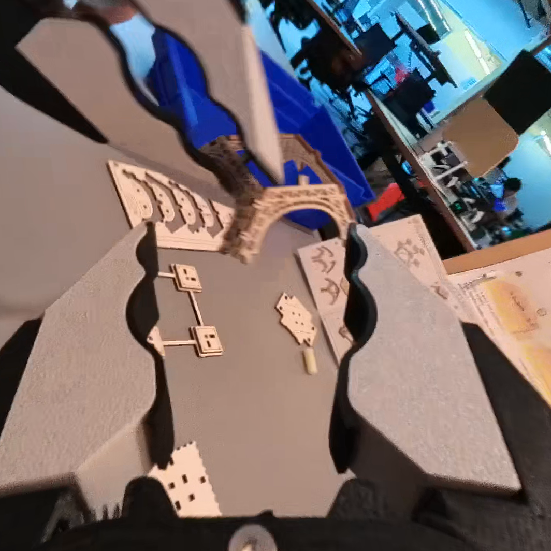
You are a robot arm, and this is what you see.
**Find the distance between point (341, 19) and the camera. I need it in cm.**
392.0

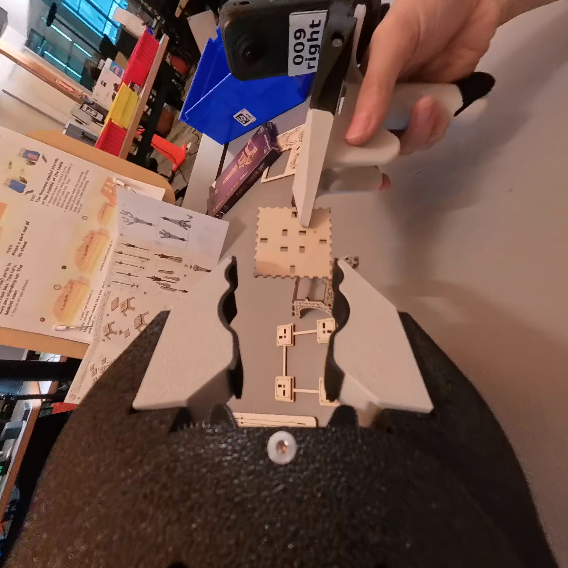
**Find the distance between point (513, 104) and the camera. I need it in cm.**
19.6

